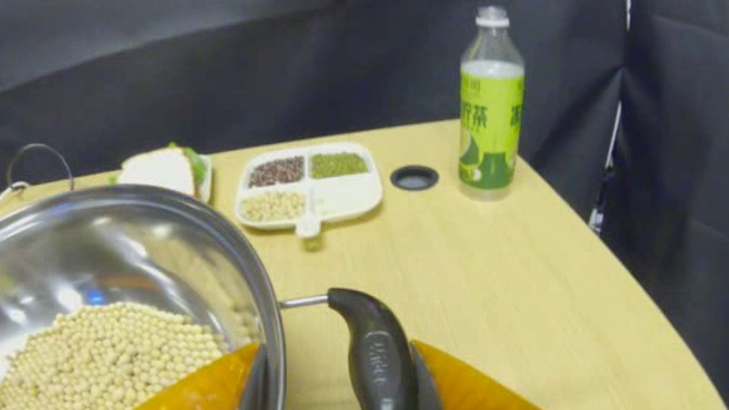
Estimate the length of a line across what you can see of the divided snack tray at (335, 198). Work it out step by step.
Actual size ≈ 16.7 cm
Opposite edges: (235, 200), (380, 182)
Apparent size = √((380 - 235)² + (200 - 182)²) = 146 px
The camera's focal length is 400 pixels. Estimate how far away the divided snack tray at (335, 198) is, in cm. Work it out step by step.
Depth = focal length × actual size / apparent size = 400 × 16.7 / 146 = 45.8 cm
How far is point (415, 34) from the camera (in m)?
0.644
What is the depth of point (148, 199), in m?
0.223
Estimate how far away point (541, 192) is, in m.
0.413
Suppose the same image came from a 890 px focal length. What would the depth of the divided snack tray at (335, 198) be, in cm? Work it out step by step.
Depth = focal length × actual size / apparent size = 890 × 16.7 / 146 = 101.8 cm
